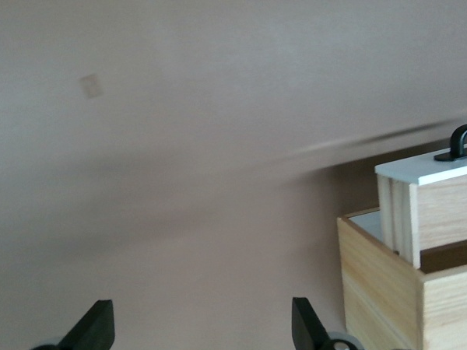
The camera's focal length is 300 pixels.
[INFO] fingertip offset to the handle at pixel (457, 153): right by 28.1 centimetres / up by 8.8 centimetres / forward by 19.1 centimetres
